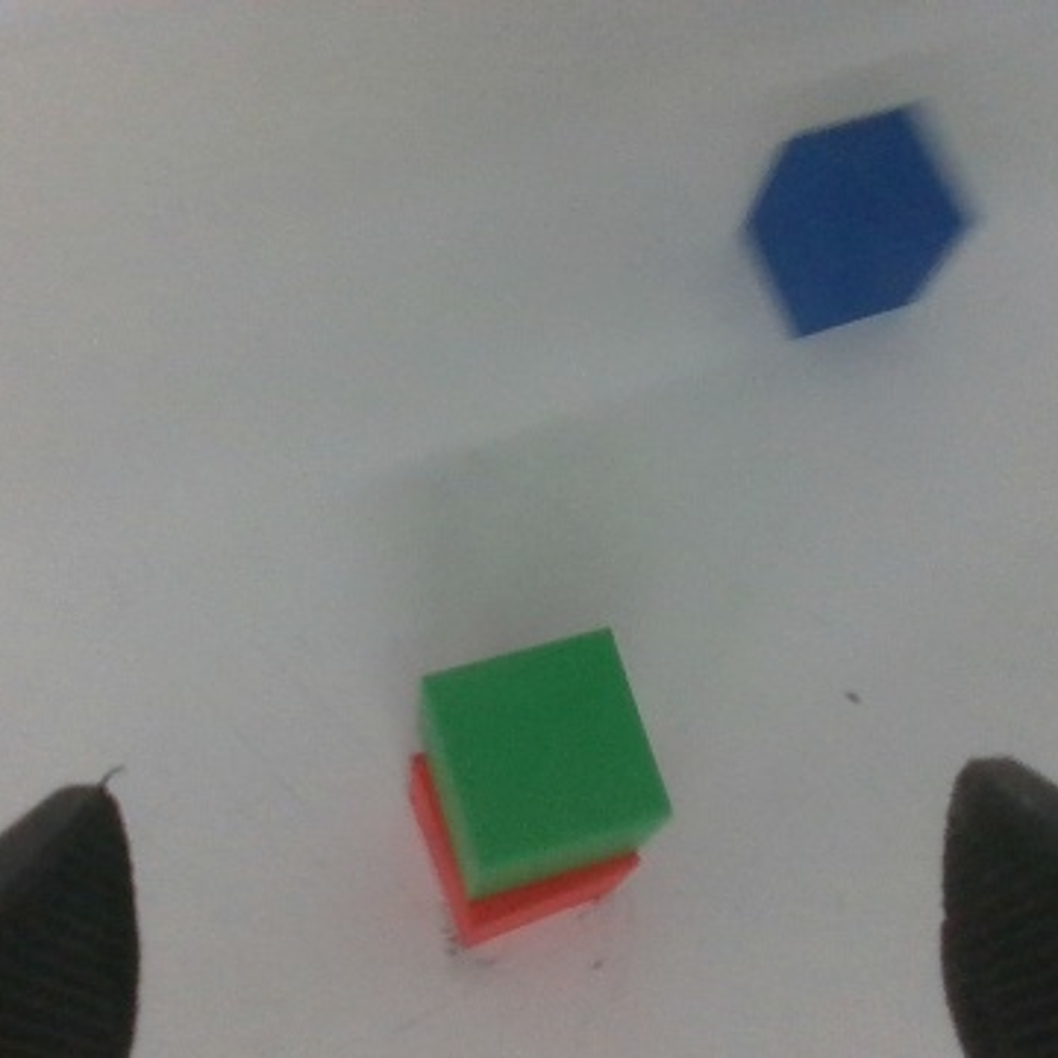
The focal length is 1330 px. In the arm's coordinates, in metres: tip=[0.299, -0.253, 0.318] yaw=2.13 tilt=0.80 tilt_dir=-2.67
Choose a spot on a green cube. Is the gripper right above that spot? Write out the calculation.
Green cube: pixel (545, 774)
Spot straight below the gripper: (450, 1039)
Gap right in the image ≈ 0.020 m
Gap up in the image ≈ 0.052 m
Image right, in the arm's axes = (cos(yaw), sin(yaw)) = (cos(2.13), sin(2.13)) = (-0.531, 0.848)
Image up, in the arm's axes = (-sin(yaw), cos(yaw)) = (-0.848, -0.531)
Move = gap right * image right + gap up * image up = 0.020 * (-0.531, 0.848) + 0.052 * (-0.848, -0.531) = (-0.055, -0.011) m
Target = tip + move = (0.299, -0.253) + (-0.055, -0.011) = (0.244, -0.264) m
Length of the move = sqrt((-0.055)^2 + (-0.011)^2) = 0.056 m
Lined up (within 0.02 m)? 0.056 >= 0.02, so no
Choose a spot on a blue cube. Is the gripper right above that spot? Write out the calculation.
Blue cube: pixel (859, 218)
Spot straight below the gripper: (450, 1039)
Gap right in the image ≈ 0.141 m
Gap up in the image ≈ 0.249 m
Image right, in the arm's axes = (cos(yaw), sin(yaw)) = (cos(2.13), sin(2.13)) = (-0.531, 0.848)
Image up, in the arm's axes = (-sin(yaw), cos(yaw)) = (-0.848, -0.531)
Move = gap right * image right + gap up * image up = 0.141 * (-0.531, 0.848) + 0.249 * (-0.848, -0.531) = (-0.286, -0.013) m
Target = tip + move = (0.299, -0.253) + (-0.286, -0.013) = (0.013, -0.266) m
Length of the move = sqrt((-0.286)^2 + (-0.013)^2) = 0.286 m
Lined up (within 0.02 m)? 0.286 >= 0.02, so no
